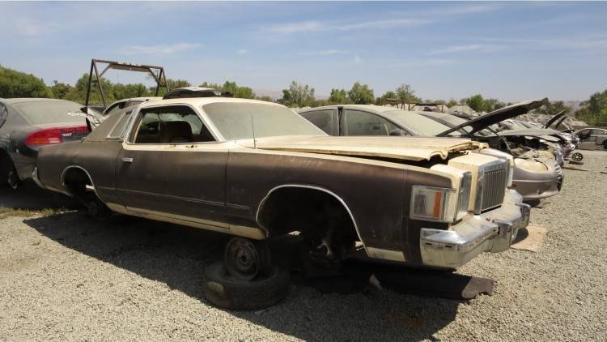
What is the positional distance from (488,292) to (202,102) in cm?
294

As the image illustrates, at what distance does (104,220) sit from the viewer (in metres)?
5.35

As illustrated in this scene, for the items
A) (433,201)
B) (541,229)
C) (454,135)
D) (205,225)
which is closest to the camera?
(433,201)

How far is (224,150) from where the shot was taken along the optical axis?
3285 mm

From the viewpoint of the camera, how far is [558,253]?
170 inches

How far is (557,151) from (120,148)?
8.20 m

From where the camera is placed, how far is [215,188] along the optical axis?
3.21 metres

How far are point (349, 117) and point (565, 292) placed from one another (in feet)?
13.1

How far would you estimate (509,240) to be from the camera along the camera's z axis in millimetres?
2803

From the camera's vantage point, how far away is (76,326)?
2848mm

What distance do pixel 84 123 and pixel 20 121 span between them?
857 mm

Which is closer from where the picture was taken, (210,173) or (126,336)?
(126,336)

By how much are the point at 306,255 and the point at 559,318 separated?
1.93 meters

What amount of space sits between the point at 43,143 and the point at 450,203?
18.7ft

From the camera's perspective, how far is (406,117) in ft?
21.5

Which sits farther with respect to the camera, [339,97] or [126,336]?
[339,97]

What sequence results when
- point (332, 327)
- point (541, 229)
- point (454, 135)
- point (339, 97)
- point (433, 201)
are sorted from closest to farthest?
point (433, 201), point (332, 327), point (541, 229), point (454, 135), point (339, 97)

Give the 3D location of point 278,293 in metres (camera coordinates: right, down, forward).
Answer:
(-0.20, 0.95, 3.15)

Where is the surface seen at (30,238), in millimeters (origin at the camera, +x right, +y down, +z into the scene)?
(-3147, 779, 4691)

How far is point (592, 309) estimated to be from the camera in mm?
3092

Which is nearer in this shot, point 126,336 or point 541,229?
point 126,336

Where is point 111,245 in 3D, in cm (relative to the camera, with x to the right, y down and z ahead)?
(-213, 83, 452)

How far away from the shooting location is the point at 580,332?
277cm
